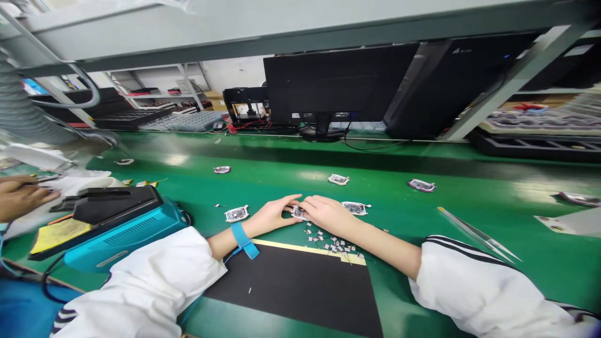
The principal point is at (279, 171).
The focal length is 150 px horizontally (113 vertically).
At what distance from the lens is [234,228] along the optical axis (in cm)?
26.6

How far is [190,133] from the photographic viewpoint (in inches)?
31.93

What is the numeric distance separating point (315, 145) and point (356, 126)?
217 millimetres

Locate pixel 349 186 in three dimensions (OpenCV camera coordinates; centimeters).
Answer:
(19.0, 5.3, 39.5)

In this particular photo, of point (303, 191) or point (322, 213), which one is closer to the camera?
point (322, 213)

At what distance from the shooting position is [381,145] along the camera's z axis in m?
0.572

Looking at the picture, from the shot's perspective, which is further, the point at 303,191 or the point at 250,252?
the point at 303,191

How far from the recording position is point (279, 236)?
0.287 meters

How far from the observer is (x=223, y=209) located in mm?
353

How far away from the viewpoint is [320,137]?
0.655 meters

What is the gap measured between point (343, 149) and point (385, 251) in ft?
1.695

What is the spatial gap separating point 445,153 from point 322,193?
597 mm

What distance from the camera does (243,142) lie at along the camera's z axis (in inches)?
35.53

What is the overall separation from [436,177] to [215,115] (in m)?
1.091

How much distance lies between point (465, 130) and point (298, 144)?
0.592m

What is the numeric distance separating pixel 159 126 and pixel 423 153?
4.374 feet

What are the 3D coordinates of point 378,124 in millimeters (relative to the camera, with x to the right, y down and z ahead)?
(455, -289, 667)

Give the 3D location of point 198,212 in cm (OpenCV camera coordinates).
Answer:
(-19.3, 13.0, 34.7)

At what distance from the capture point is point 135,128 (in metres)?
0.871

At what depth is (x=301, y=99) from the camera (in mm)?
553
